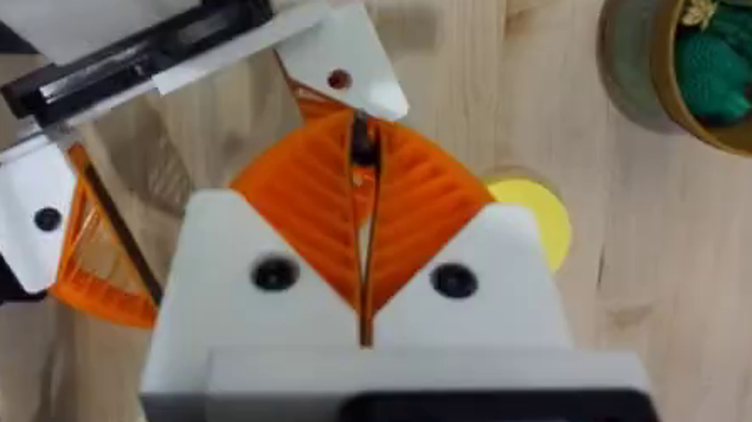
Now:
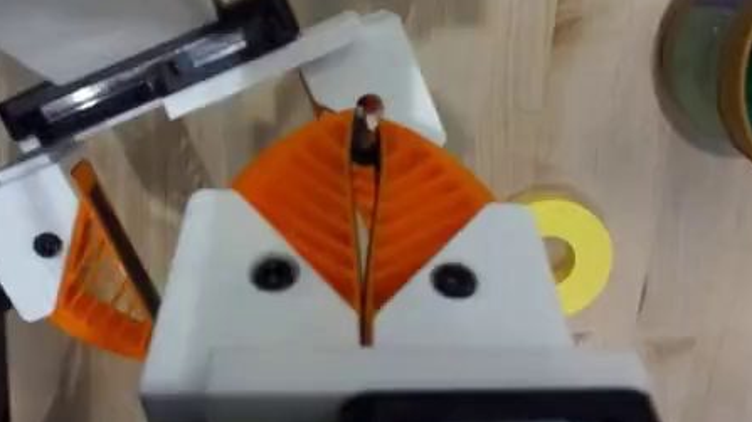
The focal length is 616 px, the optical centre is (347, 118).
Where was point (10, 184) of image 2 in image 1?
[12, 162]
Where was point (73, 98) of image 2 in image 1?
[69, 80]
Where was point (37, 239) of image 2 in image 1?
[38, 214]
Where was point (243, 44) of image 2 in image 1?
[224, 25]
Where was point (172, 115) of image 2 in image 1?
[162, 92]
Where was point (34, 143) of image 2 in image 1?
[32, 125]
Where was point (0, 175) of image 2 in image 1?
[2, 155]
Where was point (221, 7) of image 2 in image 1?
out of view
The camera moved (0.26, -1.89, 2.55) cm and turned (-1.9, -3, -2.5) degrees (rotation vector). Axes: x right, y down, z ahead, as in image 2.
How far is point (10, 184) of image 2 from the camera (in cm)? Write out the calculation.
Match in image 1: (12, 162)
Lens distortion: small
With the camera's turn undone = (12, 162) rotated by (1.9, 3, 2.5) degrees = (52, 127)
Shift in y = 127 - 184 = -57 px
Pixels from centre = 127 - 118 = 9 px
Depth = (focal length * move down - pixels from centre * move ahead) / shift = (616 * (-1.89) - 9 * 2.55) / (-57) = (-1164.24 - 22.95) / (-57) = -1187.19 / (-57) = 20.8 cm
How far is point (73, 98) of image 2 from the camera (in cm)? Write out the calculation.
Match in image 1: (69, 80)
Lens distortion: small
With the camera's turn undone = (69, 80) rotated by (1.9, 3, 2.5) degrees = (109, 49)
Shift in y = 49 - 98 = -49 px
Pixels from centre = 49 - 118 = -69 px
Depth = (focal length * move down - pixels from centre * move ahead) / shift = (616 * (-1.89) - (-69) * 2.55) / (-49) = (-1164.24 - (-175.95)) / (-49) = -988.29 / (-49) = 20.2 cm
